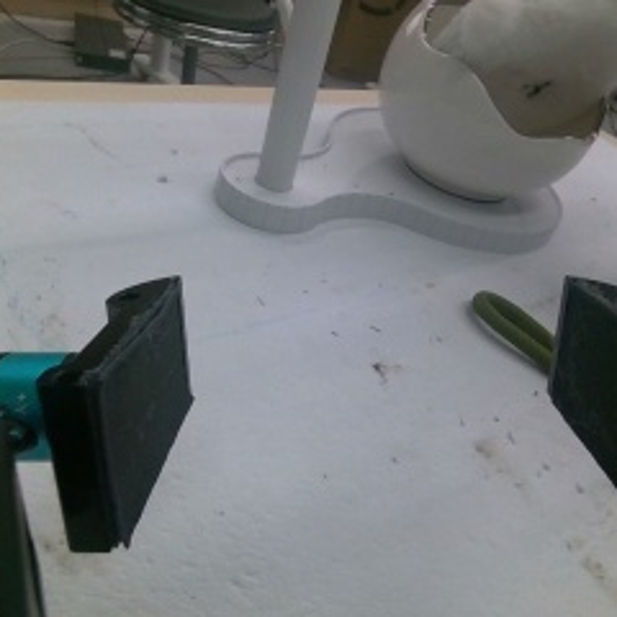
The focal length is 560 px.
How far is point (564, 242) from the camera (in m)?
0.373
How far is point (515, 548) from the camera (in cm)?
18.2
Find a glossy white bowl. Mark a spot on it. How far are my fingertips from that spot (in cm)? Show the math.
Where the fingertips would meet: at (369, 345), depth ≈ 11.4 cm
Glossy white bowl: at (464, 147), depth ≈ 30.7 cm
Ahead = object depth − fingertip depth = 30.7 − 11.4 = 19.3 cm
Right of the fingertips ≈ 6.9 cm
Down from the fingertips ≈ -9.6 cm
Straight-line distance = √(ahead² + right² + down²) = √(19.3² + 6.9² + (-9.6)²) = 22.6 cm
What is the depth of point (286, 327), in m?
0.233
